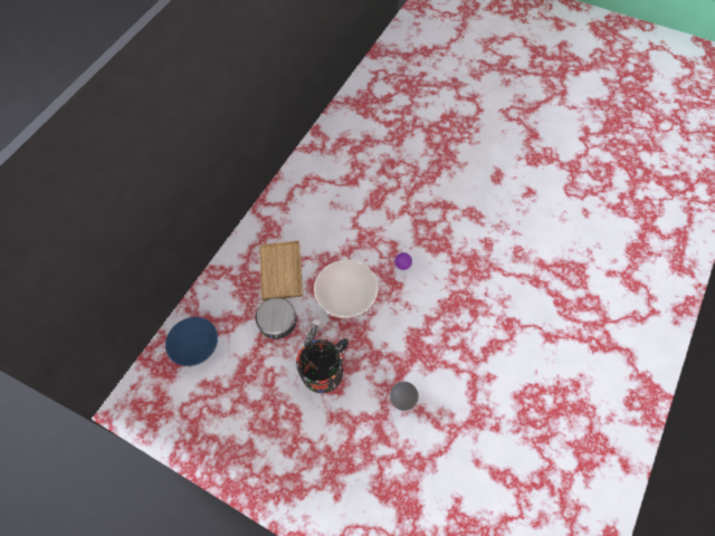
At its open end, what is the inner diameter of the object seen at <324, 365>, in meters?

0.081

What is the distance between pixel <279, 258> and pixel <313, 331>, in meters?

0.205

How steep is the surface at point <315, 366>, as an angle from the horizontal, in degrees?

0

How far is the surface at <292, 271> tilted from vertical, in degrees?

90

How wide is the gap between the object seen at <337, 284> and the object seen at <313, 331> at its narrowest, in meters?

0.024

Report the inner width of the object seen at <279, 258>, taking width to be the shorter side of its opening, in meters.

0.086

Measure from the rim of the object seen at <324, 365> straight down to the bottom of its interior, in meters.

0.070

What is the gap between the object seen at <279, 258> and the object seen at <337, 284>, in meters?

0.039

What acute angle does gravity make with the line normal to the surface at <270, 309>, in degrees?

0

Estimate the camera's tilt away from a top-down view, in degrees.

29

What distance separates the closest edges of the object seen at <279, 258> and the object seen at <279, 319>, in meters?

0.010

